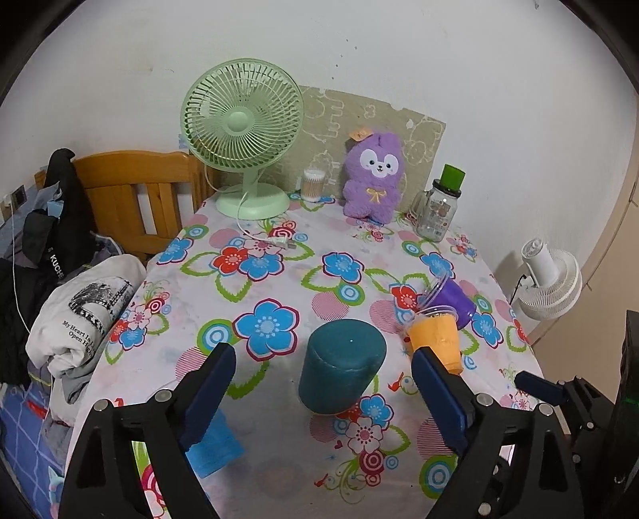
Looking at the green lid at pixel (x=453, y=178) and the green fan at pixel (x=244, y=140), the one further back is the green lid.
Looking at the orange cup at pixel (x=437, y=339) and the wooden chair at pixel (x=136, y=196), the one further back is the wooden chair.
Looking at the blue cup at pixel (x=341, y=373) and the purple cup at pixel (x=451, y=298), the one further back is the purple cup.
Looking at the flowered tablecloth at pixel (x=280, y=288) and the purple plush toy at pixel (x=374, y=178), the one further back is the purple plush toy.
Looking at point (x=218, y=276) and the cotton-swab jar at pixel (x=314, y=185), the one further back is the cotton-swab jar at pixel (x=314, y=185).
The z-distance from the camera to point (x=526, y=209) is 61.4 cm.
